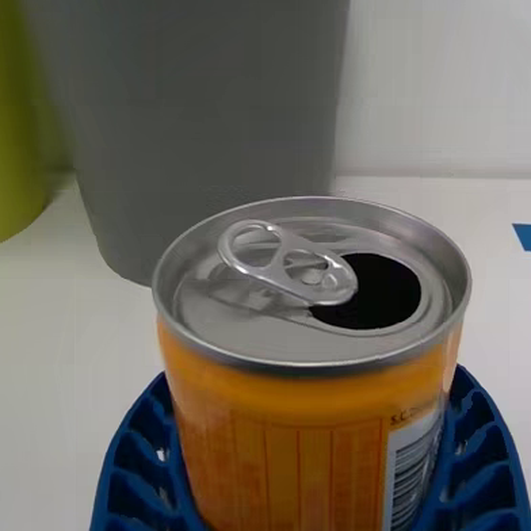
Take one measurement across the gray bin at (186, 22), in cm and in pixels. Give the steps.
Physical size ≈ 15.9 cm
Opposite edges: (38, 48), (342, 48)
Apparent size = 342 − 38 = 304 px
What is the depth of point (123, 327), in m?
0.283
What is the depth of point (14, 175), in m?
0.374
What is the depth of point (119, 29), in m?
0.235
